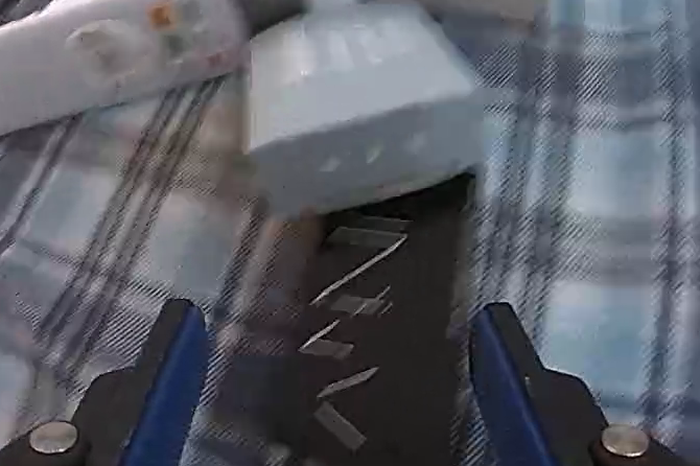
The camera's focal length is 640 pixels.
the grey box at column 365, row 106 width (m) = 0.050
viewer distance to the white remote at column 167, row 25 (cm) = 17.2
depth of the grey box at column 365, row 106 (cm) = 13.0
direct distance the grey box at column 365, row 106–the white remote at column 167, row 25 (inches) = 2.8
